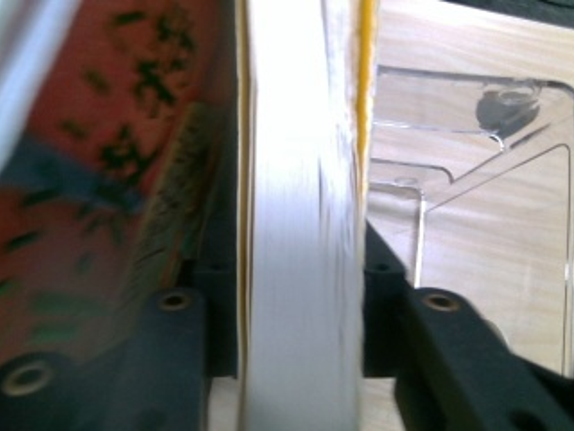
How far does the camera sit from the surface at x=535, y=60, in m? 0.328 metres
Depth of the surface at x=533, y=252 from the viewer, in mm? 300 millimetres
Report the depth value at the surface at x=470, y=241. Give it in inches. 11.7 inches
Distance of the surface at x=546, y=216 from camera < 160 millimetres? no
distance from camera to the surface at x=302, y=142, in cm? 6.7 centimetres
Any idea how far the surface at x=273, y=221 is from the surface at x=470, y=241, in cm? 26.8 centimetres
